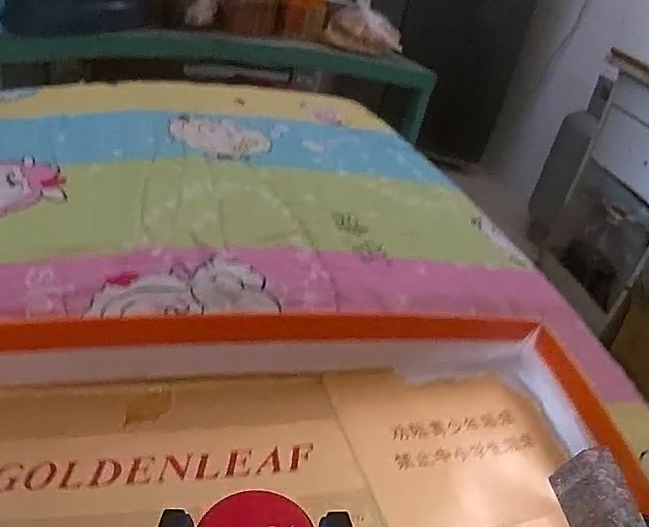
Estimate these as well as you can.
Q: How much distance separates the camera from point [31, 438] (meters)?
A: That's 0.156 m.
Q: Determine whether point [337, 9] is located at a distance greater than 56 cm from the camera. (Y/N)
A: Y
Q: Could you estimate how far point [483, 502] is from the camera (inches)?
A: It's about 7.1 in away.
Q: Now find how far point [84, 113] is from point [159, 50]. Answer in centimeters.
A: Best guess: 42.5 cm.
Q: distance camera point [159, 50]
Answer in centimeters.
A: Depth: 80.6 cm.
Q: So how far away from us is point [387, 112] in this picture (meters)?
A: It's roughly 2.050 m from the lens.
